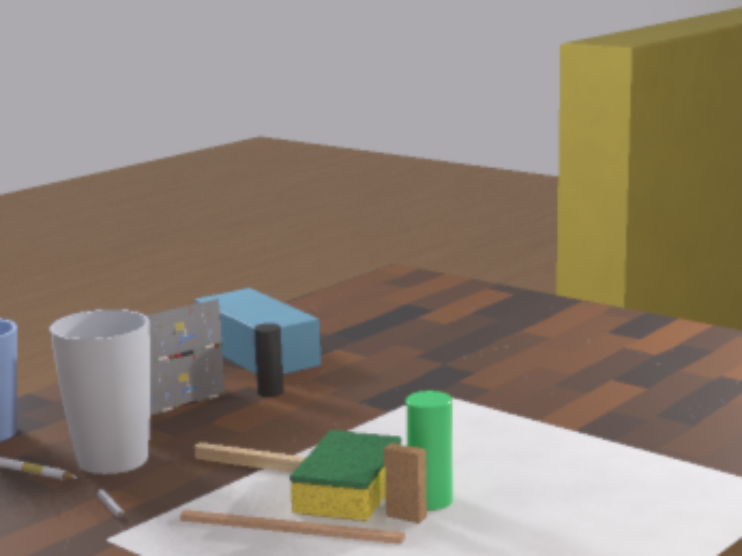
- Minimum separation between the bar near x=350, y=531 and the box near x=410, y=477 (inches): 1.1
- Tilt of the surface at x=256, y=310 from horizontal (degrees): 0
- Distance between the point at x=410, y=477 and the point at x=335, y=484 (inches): 2.4
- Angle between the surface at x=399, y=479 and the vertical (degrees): 0
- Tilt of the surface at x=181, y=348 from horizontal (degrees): 90
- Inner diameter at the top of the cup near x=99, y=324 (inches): 3.1
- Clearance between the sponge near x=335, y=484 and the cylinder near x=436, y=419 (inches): 0.7
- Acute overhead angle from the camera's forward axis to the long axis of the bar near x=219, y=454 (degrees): 67
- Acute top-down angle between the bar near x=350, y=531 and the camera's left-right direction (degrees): 17
